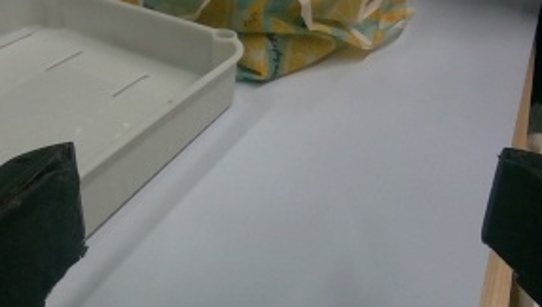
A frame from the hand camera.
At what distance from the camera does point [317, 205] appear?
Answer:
213 millimeters
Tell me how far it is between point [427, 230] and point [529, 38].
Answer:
292 millimeters
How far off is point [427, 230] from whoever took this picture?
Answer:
207 millimeters
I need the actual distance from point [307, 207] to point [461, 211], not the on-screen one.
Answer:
80 millimeters
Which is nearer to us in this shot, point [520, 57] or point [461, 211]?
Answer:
point [461, 211]
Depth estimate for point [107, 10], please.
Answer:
301 millimeters
